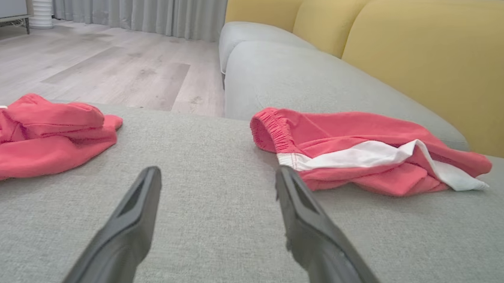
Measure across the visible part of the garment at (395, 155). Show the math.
Actual span ≈ 28.9 cm
Endpoints: (257, 145), (490, 162)
Span in pixels = √((490 - 257)² + (162 - 145)²) = 234 px
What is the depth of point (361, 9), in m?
1.53
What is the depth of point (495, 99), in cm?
69.7
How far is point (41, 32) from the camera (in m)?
2.71
